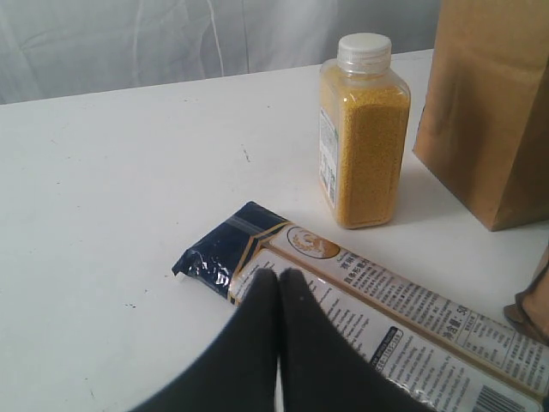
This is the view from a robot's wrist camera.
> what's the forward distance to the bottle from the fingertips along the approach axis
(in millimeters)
212 mm
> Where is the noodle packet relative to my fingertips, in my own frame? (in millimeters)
right 71 mm / down 92 mm / forward 128 mm
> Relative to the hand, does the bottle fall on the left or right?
right
